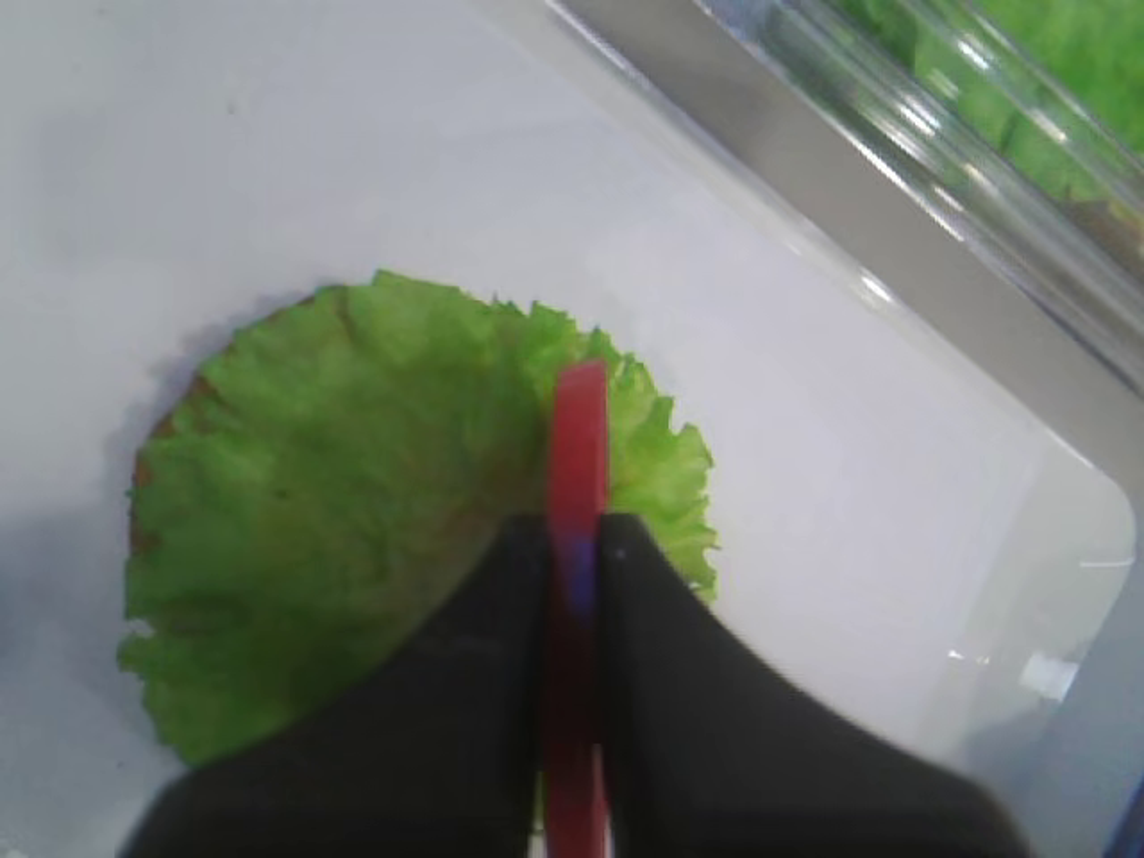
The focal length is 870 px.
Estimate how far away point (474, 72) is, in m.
0.20
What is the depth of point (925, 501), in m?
0.23
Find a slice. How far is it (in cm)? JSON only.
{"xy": [576, 463], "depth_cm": 11.9}
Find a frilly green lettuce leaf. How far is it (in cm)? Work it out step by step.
Location: (342, 501)
Edge pixels: (125, 568), (671, 397)
Apparent span = √((671 - 125)² + (568 - 397)²) = 572 px
Physical span ≈ 10.9 cm
Distance from the camera = focal length · physical span / apparent span = 870 · 10.9 / 572 = 16.6 cm
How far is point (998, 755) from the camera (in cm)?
23.1
